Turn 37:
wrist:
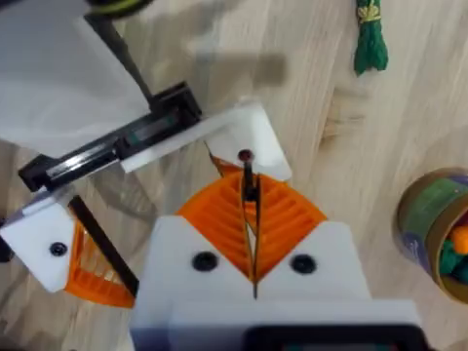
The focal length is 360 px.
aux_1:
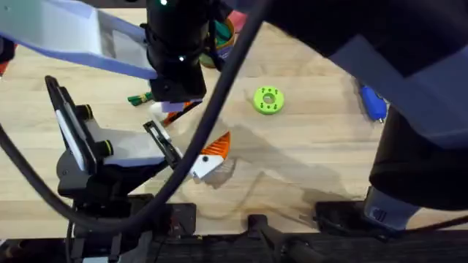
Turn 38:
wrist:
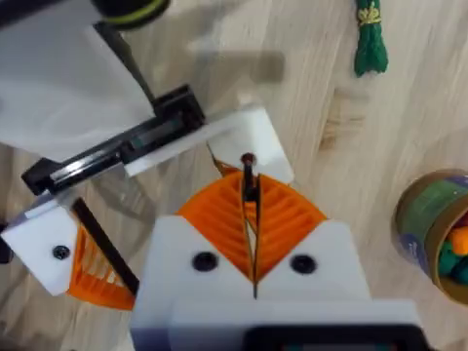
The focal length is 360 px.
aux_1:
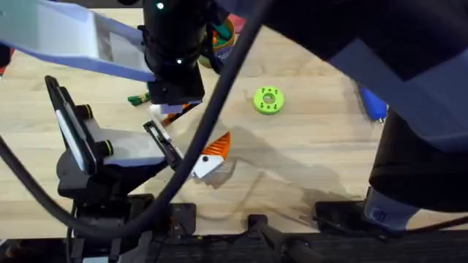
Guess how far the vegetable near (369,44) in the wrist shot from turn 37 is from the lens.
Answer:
~0.371 m
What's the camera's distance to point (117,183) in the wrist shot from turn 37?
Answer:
~0.401 m
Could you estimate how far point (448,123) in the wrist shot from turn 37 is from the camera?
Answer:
~0.426 m
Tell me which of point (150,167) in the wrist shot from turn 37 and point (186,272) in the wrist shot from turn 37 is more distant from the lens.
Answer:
point (150,167) in the wrist shot from turn 37
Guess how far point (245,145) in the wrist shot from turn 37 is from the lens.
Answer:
~0.214 m
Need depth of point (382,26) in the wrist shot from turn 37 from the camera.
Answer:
~0.384 m
